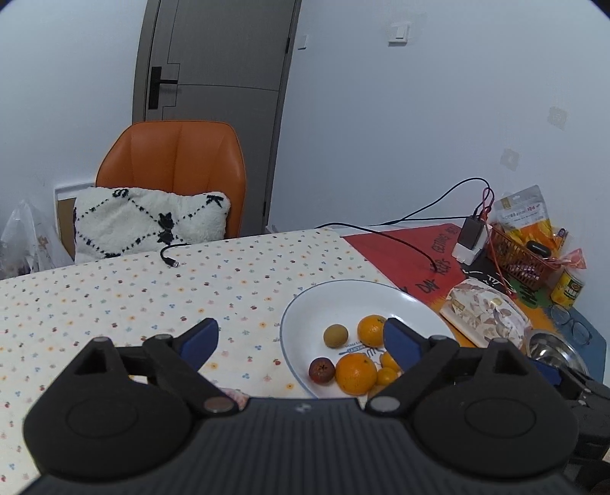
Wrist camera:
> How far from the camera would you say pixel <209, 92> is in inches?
52.5 inches
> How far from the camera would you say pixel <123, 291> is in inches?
12.9 inches
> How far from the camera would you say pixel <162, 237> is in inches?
27.2 inches
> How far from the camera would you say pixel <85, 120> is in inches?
40.7 inches
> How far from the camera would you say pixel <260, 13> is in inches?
46.5 inches
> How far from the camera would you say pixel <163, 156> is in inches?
30.0 inches
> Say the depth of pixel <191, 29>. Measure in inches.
41.8 inches
